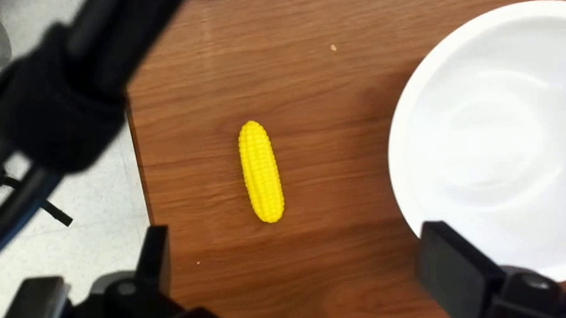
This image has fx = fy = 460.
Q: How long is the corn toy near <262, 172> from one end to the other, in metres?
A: Estimated 0.093 metres.
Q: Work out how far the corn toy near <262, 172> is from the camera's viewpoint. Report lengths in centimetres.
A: 40.5 centimetres or so.
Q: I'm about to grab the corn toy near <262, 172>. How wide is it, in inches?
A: Around 1.2 inches across.
